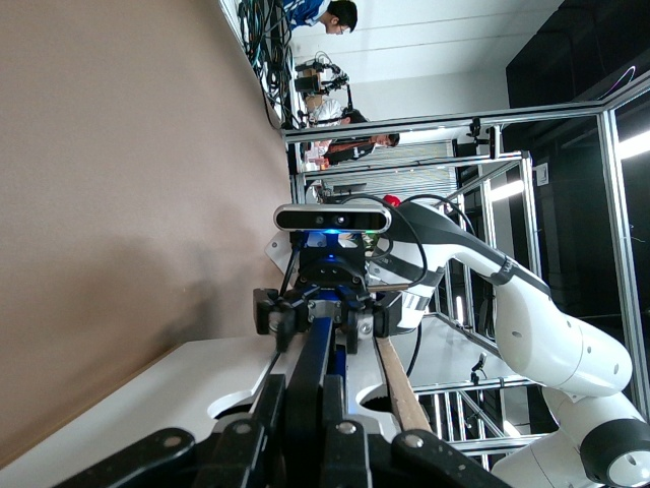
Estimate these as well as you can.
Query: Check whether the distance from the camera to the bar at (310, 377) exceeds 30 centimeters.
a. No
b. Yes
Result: a
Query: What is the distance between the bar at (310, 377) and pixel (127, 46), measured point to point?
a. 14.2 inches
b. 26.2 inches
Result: a
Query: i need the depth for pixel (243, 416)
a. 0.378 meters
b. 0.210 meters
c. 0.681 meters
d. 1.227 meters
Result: b
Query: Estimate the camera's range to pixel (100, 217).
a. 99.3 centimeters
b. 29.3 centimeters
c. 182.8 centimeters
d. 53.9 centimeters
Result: b
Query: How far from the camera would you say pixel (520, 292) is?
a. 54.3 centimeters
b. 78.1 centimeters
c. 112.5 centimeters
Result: a
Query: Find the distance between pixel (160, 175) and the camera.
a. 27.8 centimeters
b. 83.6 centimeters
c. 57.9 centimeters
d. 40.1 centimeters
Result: d
